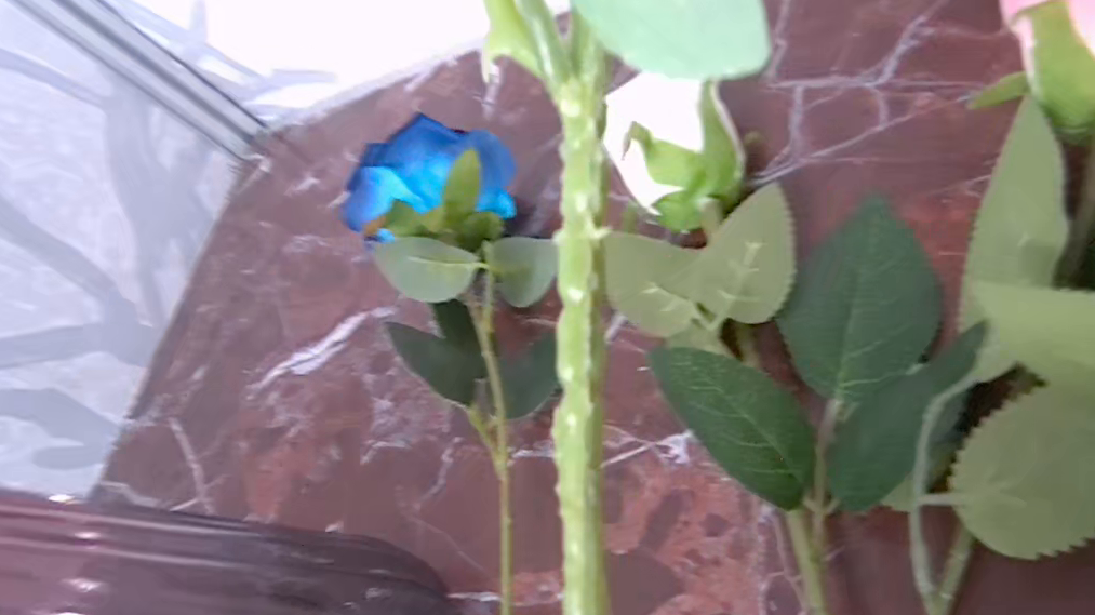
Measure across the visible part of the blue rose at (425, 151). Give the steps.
Physical size: about 4.4 cm
Edge pixels: (422, 114), (431, 211)
Size in pixels = sqrt((431 - 422)^2 + (211 - 114)^2) = 97 px
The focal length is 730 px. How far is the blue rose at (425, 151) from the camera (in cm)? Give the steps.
Distance from the camera = focal length * physical size / size in pixels = 730 * 4.4 / 97 = 33.1 cm
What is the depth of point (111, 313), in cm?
60.5
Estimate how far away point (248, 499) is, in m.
0.388
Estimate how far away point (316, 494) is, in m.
0.353
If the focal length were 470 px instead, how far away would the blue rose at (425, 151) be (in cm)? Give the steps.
Distance from the camera = focal length * physical size / size in pixels = 470 * 4.4 / 97 = 21.3 cm
